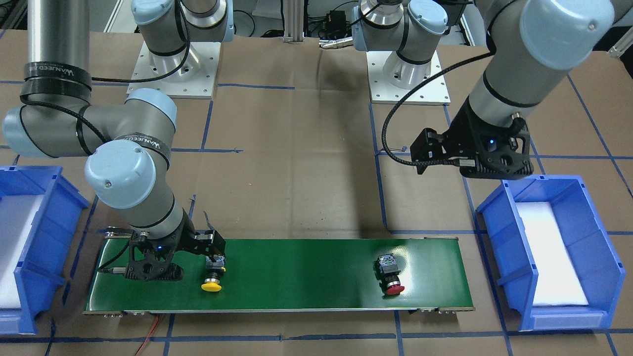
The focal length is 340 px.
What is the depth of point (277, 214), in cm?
87.5
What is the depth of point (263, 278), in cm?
73.2
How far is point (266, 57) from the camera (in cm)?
115.9
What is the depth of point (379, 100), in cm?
107.7
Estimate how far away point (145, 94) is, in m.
0.51
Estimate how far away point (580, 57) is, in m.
0.34
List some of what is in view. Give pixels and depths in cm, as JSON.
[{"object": "aluminium frame post", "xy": [293, 10], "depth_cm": 109.0}, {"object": "red black wire pair", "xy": [158, 317], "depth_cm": 73.3}]
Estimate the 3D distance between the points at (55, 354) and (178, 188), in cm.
42.4
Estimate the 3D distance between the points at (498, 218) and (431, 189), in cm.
17.9
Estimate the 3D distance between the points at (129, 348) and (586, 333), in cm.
98.6
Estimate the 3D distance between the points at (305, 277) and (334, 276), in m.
0.06
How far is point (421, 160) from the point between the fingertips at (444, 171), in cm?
7.1
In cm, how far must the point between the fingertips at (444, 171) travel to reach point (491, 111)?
19.8
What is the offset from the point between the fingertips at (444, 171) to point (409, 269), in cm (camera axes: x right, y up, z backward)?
-2.1, -20.9, -15.0
